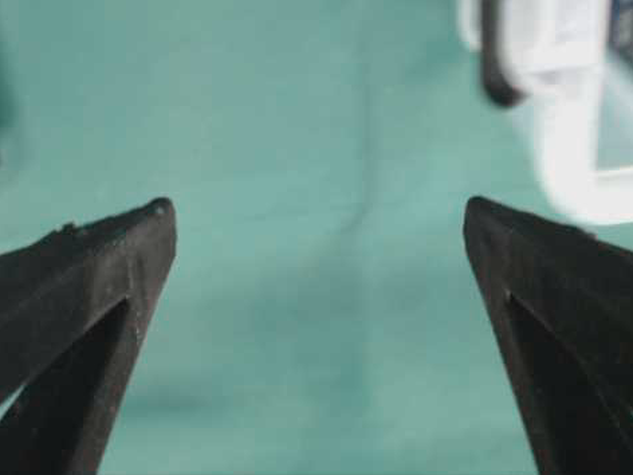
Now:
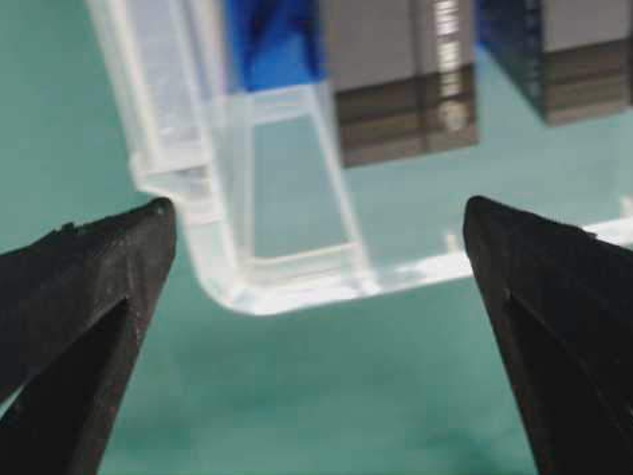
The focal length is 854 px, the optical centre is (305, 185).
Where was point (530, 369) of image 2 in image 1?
on the gripper
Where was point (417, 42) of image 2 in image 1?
out of view
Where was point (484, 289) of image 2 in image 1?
on the gripper
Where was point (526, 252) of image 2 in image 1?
on the gripper
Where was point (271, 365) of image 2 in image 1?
[452, 306]
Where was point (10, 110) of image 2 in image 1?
[257, 27]
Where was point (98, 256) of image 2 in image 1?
on the gripper
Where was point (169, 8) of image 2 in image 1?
out of view
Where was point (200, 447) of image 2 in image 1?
[367, 384]
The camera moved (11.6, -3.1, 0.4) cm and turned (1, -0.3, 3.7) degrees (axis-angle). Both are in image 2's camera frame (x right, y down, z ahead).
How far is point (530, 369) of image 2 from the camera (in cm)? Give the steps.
Match in image 1: it moves with the camera, so can't triangulate
Depth by eye ≈ 13.3 cm
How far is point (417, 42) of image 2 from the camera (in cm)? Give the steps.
Match in image 1: out of view, so can't triangulate
Depth by eye ≈ 29.7 cm
